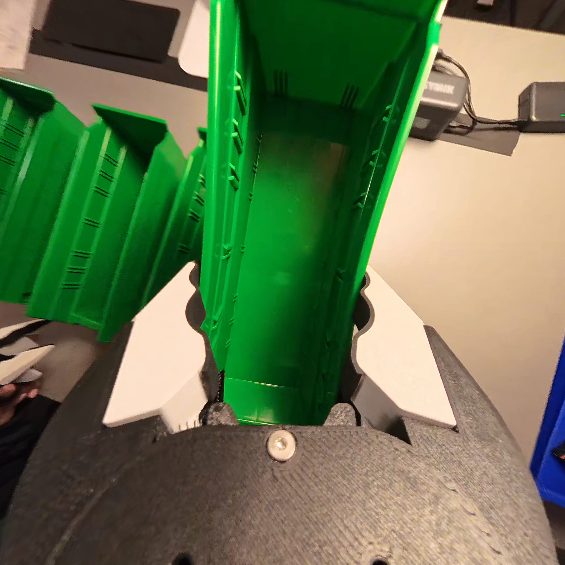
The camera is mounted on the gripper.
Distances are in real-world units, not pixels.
(1) how far is it the point at (382,81) to the point at (465,21)
Solution: 15.4 in
(2) i need the depth for the point at (209,400)
Solution: 2.9 in
(3) Give an estimate of the distance between the point at (556,471) and the point at (274,153).
Solution: 22.0 in
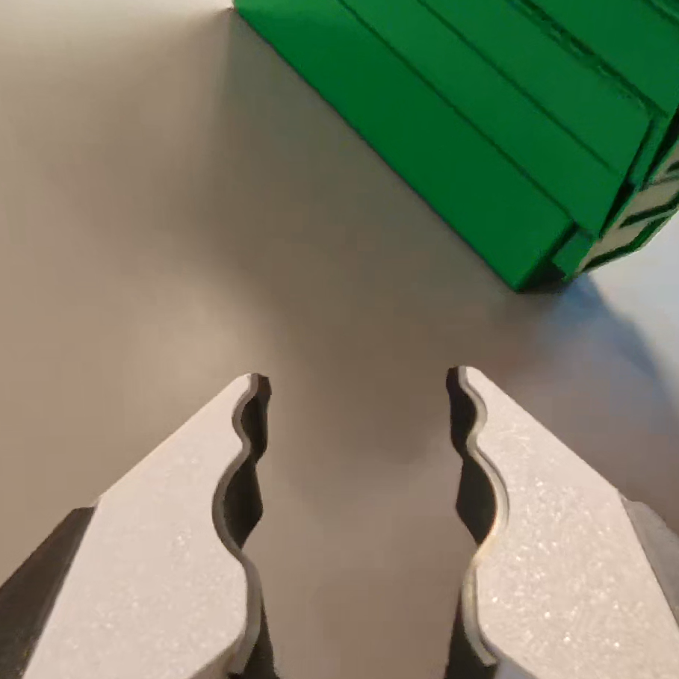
(4) how far is it the point at (122,512) to the point at (79,172)
Solution: 8.3 in
(5) i need the depth for the point at (42,226)
Solution: 9.4 in
(6) Give an estimate of the distance between the point at (42,226) and the point at (214,665).
Solution: 8.3 in
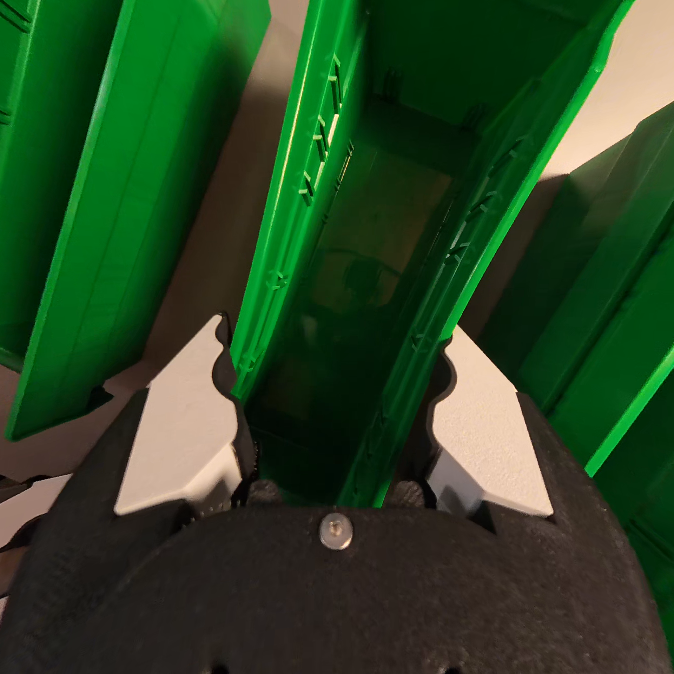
(7) how far is it the point at (539,370) to the point at (262,447)
Solution: 7.3 in
(8) i need the depth for the point at (262,447)
Solution: 8.5 in
(9) Give an estimate of the distance between the point at (164,623) and the point at (577,174).
Solution: 10.2 in
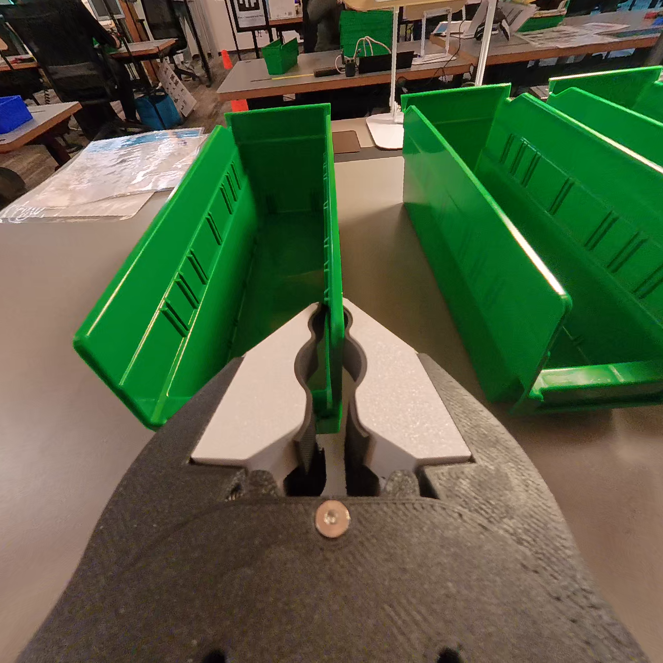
(10) how far is it the point at (335,430) to the point at (53,389)
Solution: 9.0 in
(11) i need the depth for the point at (0,635)
Solution: 5.2 in
(12) Give an estimate of the distance between the point at (361,352) and the point at (576,519).
Solution: 6.1 in
